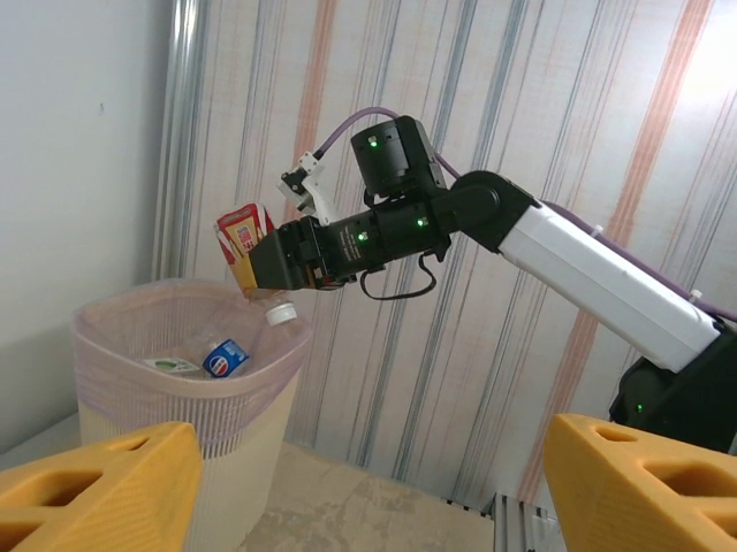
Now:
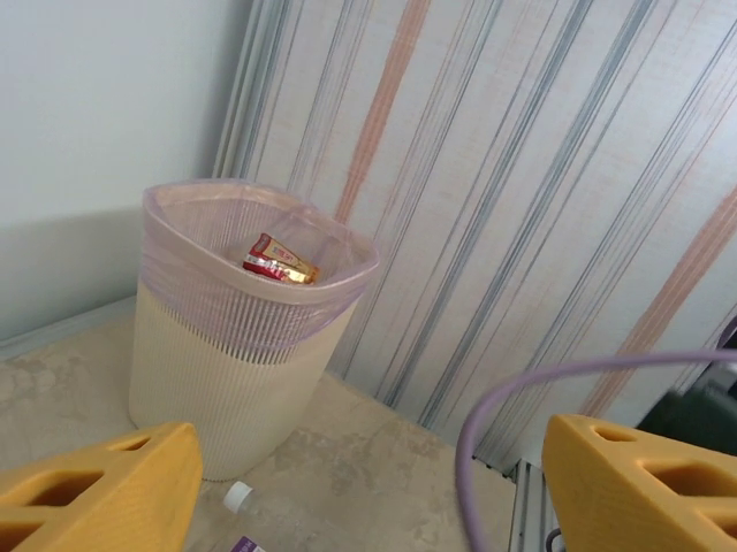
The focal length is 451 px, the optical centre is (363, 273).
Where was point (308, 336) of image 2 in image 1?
[249, 422]
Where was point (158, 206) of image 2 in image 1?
[88, 324]
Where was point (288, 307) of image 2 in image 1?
[221, 401]
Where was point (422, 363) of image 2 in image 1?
[384, 417]
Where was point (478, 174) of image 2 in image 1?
hidden
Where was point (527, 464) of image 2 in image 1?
[503, 496]
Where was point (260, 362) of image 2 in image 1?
[206, 458]
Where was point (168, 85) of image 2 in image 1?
[93, 199]
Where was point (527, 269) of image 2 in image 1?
[460, 309]
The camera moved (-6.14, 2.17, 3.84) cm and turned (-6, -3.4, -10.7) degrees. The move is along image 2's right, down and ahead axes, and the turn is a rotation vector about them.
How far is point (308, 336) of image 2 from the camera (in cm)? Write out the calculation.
In image 1: (249, 422)
Lens distortion: small
Without the rotation = (249, 422) rotated by (6, 3.4, 10.7) degrees = (259, 350)
Shift in x = 259 − 308 = -49 px
Pixels from centre = 259 − 363 = -104 px
Depth = (focal length × move right − pixels from centre × move ahead) ÷ shift = (451 × (-6.14) − (-104) × 3.84) ÷ (-49) = (-2769.14 − (-399.36)) ÷ (-49) = -2369.78 ÷ (-49) = 48.4 cm
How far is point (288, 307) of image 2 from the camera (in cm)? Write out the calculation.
In image 1: (221, 401)
Lens distortion: small
Without the rotation = (221, 401) rotated by (6, 3.4, 10.7) degrees = (236, 325)
Shift in x = 236 − 288 = -52 px
Pixels from centre = 236 − 363 = -127 px
Depth = (focal length × move right − pixels from centre × move ahead) ÷ shift = (451 × (-6.14) − (-127) × 3.84) ÷ (-52) = (-2769.14 − (-487.68)) ÷ (-52) = -2281.46 ÷ (-52) = 43.9 cm
